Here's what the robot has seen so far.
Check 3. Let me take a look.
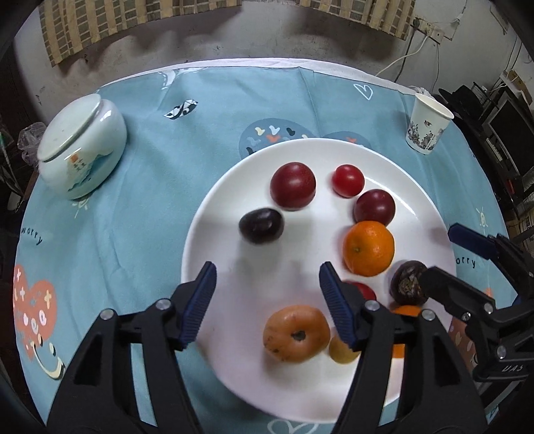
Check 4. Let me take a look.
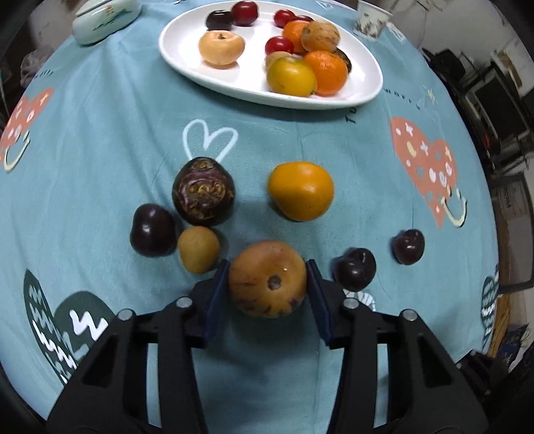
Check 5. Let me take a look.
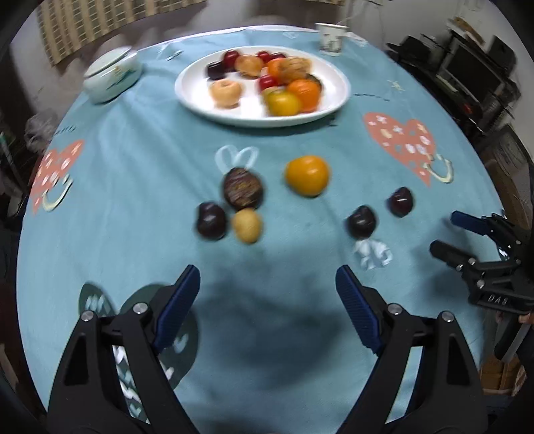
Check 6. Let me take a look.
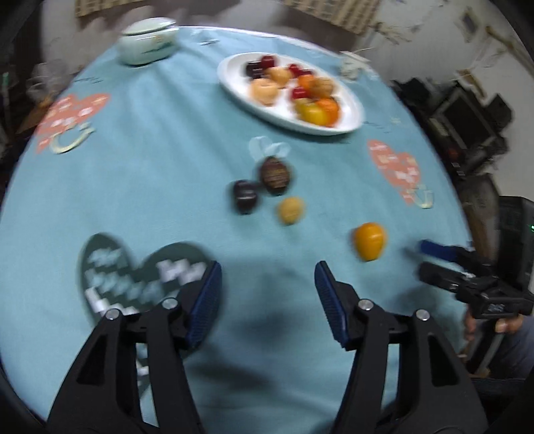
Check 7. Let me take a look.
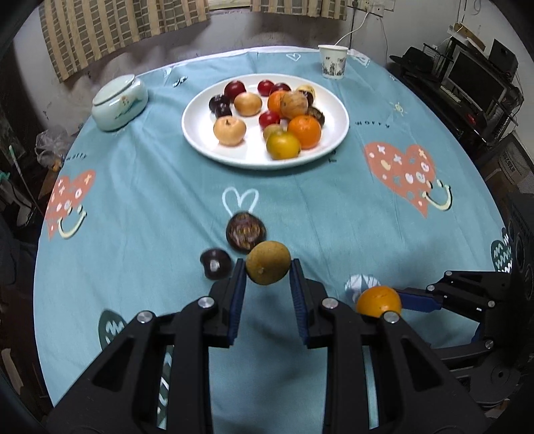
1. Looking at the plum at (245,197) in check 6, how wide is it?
22 mm
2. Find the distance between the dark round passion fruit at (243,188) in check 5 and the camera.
178 mm
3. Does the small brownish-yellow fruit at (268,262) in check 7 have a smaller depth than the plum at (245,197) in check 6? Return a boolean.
True
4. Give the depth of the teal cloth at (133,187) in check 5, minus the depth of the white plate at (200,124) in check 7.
-100 mm
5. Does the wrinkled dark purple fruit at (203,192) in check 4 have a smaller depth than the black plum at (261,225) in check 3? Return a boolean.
True
